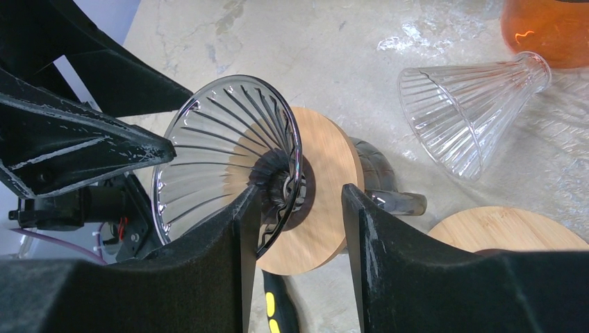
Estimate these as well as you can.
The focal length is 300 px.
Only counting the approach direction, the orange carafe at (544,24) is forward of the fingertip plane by 5 inches.
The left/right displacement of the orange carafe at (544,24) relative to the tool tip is 7 inches to the right.
